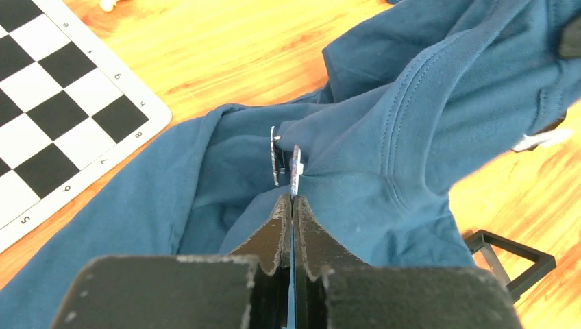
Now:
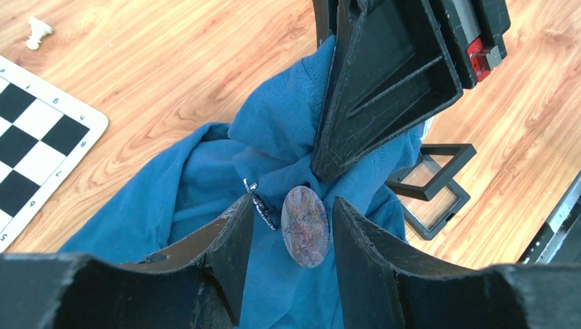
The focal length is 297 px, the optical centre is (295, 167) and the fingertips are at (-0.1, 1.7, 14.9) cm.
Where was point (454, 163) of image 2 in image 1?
[535, 273]
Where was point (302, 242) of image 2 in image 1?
out of view
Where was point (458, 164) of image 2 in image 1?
[538, 275]
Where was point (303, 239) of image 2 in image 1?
out of view
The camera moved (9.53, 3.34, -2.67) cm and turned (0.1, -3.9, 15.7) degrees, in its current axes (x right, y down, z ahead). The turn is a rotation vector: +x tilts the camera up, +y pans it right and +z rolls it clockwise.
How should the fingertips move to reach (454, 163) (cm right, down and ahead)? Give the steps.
In image 1: (535, 273)
Lens distortion: small
Without the rotation = (535, 273) rotated by (-0.1, 3.9, -15.7) degrees = (592, 204)
Shift in x = 592 − 454 = 138 px
Pixels from centre = 592 − 295 = 297 px
Depth = (focal length × move right − pixels from centre × move ahead) / shift = (297 × 9.53 − 297 × (-2.67)) / 138 = (2830.41 − (-792.99)) / 138 = 3623.4 / 138 = 26.3 cm
Right of the camera = (x − centre x) × depth / focal length = (454 − 295) × 26.3 / 297 = 14.1 cm
Down from the camera = (y − centre y) × depth / focal length = (163 − 167) × 26.3 / 297 = -0.4 cm
From the fingertips = (right, down, depth) − fingertips = (14.1, -0.4, 26.3) − (-0.1, 1.7, 14.9) = (14.2, -2.1, 11.4) cm
If I closed now, would that point be between the fingertips? no
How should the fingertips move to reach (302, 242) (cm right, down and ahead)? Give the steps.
In image 1: out of view, so can't triangulate
Depth ≈ 15.4 cm
Right of the camera = (x − centre x) × depth / focal length = (302 − 295) × 15.4 / 297 = 0.4 cm
Down from the camera = (y − centre y) × depth / focal length = (242 − 167) × 15.4 / 297 = 3.9 cm
From the fingertips = (right, down, depth) − fingertips = (0.4, 3.9, 15.4) − (-0.1, 1.7, 14.9) = (0.5, 2.2, 0.5) cm
If I closed now, would that point be between the fingertips? maybe
